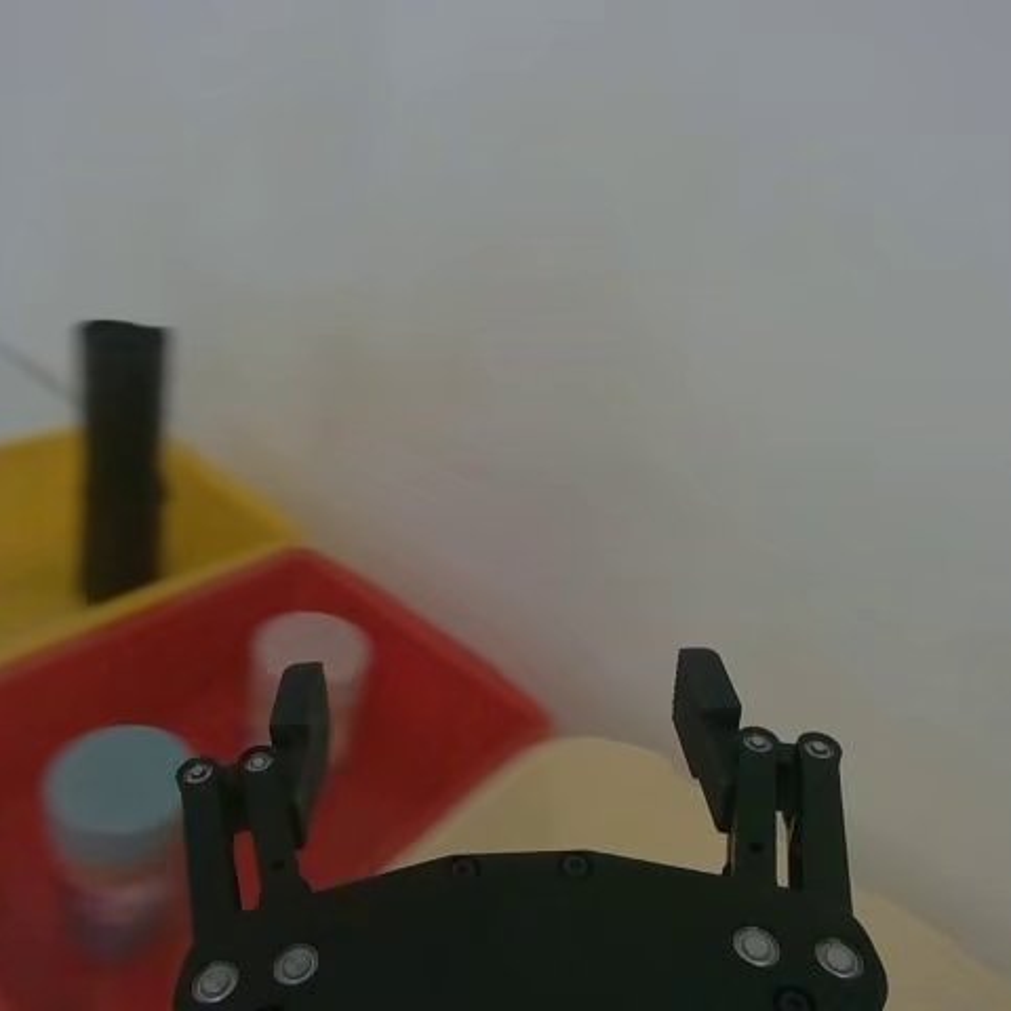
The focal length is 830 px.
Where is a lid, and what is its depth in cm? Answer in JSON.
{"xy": [112, 795], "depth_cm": 28.0}
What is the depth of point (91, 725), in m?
0.38
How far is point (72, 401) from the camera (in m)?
0.68
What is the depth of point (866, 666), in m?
0.35
